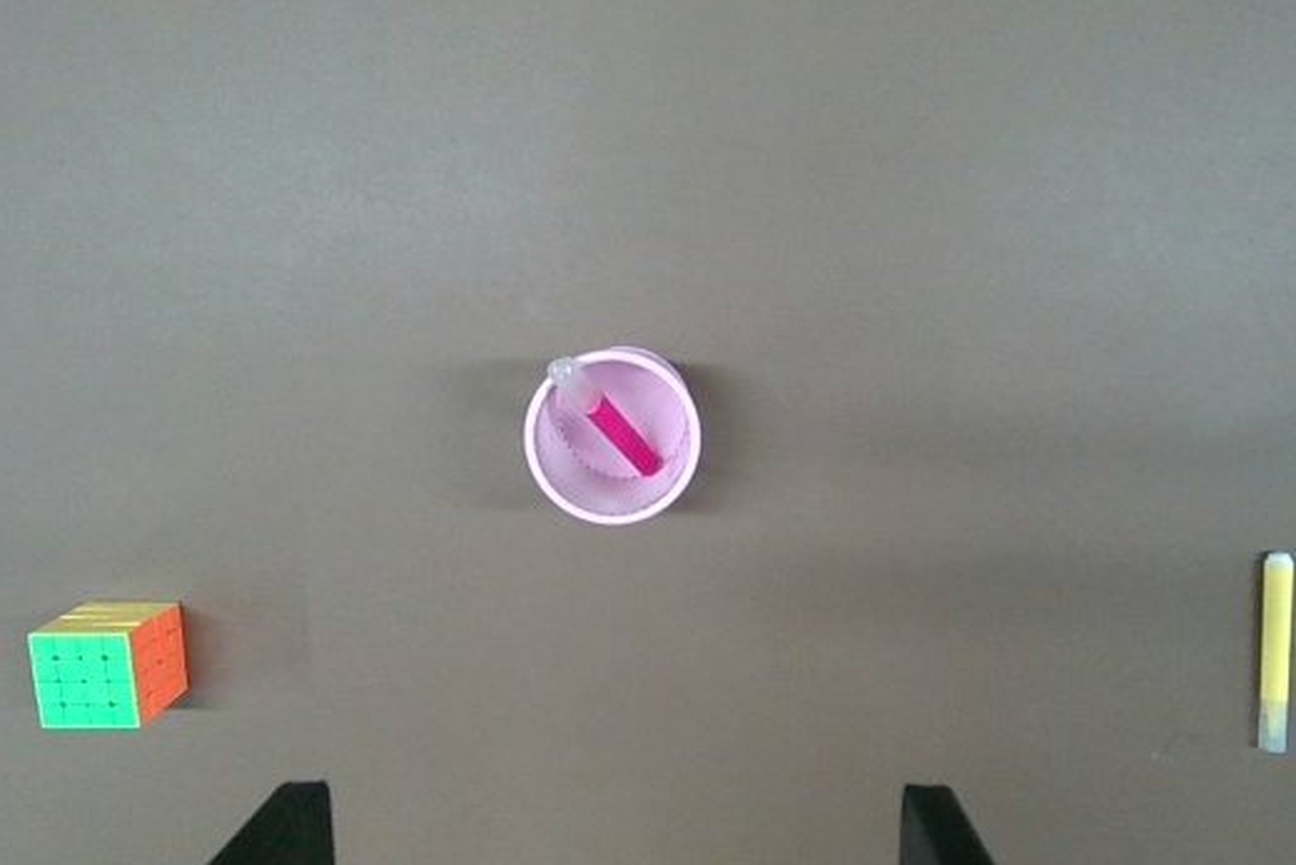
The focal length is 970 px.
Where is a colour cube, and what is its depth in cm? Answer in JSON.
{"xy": [108, 661], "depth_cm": 55.5}
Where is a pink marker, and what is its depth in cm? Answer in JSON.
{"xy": [579, 392], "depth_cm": 48.5}
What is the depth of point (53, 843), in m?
0.640
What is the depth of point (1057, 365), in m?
0.582
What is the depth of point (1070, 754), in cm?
62.8
